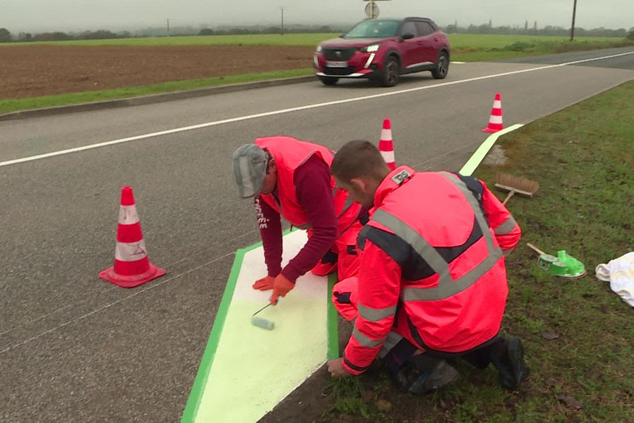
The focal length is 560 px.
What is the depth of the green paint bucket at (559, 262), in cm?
366.6
